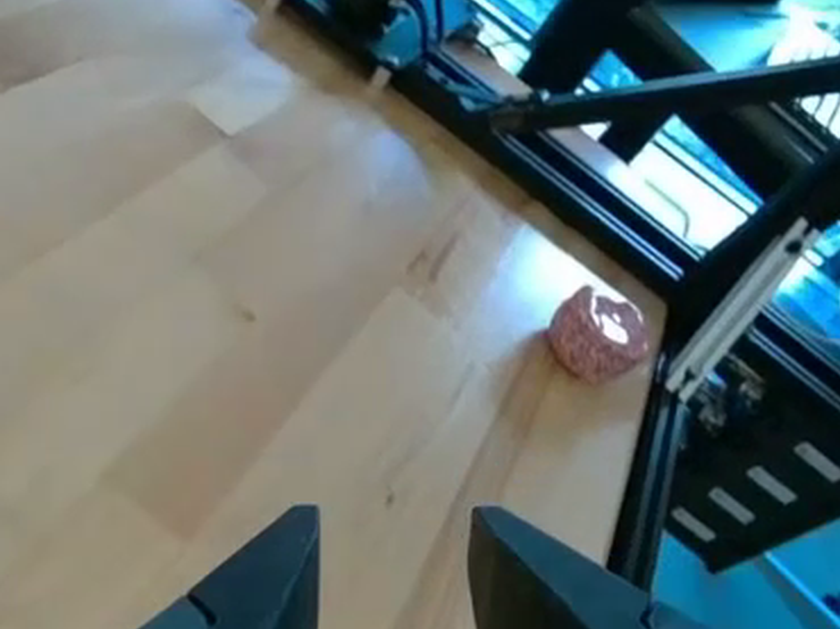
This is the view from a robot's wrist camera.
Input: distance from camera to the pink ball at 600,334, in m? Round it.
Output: Approximately 0.47 m.
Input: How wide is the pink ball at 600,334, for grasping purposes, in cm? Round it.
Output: My estimate is 6 cm.
